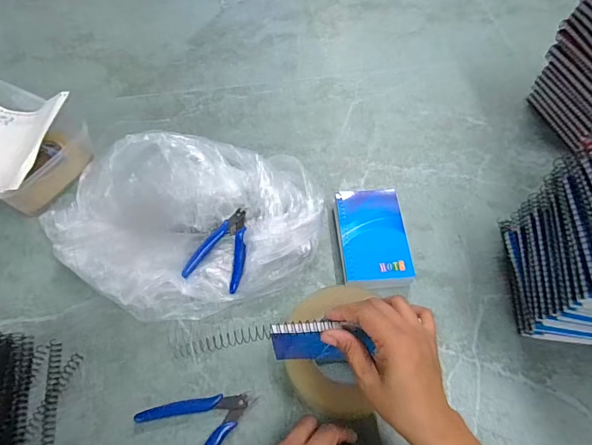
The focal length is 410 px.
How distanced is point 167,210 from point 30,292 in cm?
20.8

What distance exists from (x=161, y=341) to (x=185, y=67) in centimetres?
50.7

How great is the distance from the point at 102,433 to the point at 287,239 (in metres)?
0.291

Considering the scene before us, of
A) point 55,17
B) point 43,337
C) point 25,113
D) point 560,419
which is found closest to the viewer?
point 560,419

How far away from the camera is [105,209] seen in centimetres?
49.4

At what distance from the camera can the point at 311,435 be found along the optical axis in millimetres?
362

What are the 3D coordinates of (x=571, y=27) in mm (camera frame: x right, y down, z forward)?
(384, -273, 568)

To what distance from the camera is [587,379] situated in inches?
17.48

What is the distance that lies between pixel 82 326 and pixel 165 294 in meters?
0.113

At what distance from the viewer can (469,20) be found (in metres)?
0.819

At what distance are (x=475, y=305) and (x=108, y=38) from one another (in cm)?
83.5

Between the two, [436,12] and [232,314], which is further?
[436,12]

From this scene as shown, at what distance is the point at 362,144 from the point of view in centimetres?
63.7

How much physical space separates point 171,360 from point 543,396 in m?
0.413

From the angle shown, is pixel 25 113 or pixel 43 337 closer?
pixel 43 337

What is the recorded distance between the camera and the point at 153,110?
2.286ft

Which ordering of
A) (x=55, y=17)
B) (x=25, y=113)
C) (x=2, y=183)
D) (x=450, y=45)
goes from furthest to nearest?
(x=55, y=17) → (x=450, y=45) → (x=25, y=113) → (x=2, y=183)

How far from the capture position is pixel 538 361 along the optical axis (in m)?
0.455

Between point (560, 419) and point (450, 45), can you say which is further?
point (450, 45)

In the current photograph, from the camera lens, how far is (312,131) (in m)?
0.655

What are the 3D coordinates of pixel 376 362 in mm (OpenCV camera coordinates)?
(63, 110, 319)

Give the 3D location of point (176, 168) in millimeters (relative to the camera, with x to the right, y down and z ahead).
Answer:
(-154, -70, 525)

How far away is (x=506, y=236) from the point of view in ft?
1.700
